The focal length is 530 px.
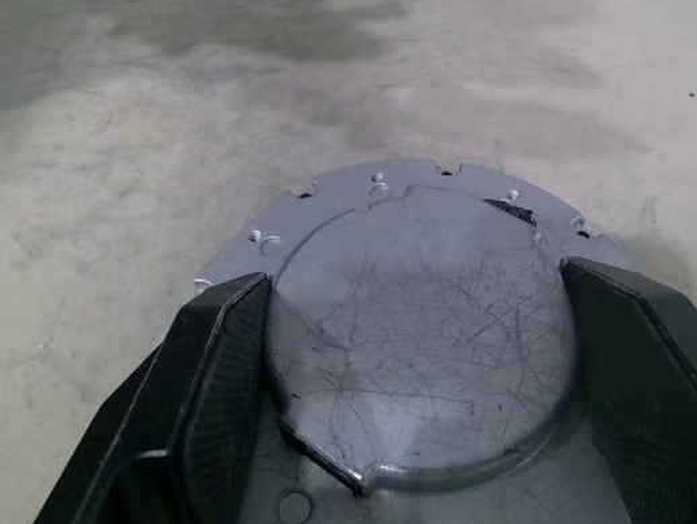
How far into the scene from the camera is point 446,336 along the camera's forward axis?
9.5 centimetres

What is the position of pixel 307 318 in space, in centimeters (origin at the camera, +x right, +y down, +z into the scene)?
(-0.8, 1.0, 10.0)

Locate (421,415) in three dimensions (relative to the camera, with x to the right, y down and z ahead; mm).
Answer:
(12, 25, 86)

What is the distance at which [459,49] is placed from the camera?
7.98 inches

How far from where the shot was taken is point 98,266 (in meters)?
0.150

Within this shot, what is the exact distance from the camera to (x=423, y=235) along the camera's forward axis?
4.30 inches

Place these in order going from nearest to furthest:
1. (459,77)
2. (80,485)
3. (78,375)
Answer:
(80,485) → (78,375) → (459,77)

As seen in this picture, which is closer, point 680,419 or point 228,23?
point 680,419

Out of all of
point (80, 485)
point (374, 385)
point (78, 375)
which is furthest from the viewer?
point (78, 375)

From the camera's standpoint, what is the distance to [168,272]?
0.481 feet

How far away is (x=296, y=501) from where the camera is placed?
8.3cm

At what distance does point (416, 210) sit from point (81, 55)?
17.2 cm

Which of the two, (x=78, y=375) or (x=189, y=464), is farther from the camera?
(x=78, y=375)

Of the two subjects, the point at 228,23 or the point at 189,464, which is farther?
the point at 228,23

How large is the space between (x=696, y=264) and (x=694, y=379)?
0.094 meters

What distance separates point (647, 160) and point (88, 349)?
0.171 meters

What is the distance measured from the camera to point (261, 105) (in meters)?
0.187

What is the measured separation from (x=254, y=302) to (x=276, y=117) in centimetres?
10.5

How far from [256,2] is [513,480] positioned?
8.48 inches

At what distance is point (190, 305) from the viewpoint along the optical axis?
0.085m

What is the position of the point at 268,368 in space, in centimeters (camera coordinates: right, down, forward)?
(-1.4, 1.9, 9.5)

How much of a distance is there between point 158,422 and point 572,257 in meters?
0.082

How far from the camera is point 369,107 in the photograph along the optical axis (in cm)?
18.5
